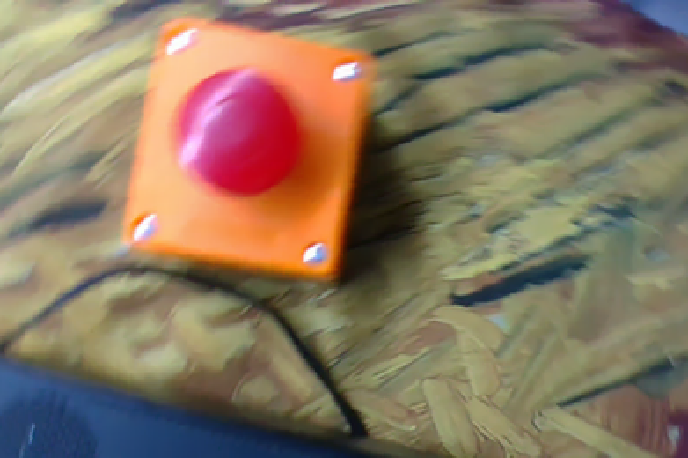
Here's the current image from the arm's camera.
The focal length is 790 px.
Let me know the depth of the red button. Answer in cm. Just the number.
25.0
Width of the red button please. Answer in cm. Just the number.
3.8
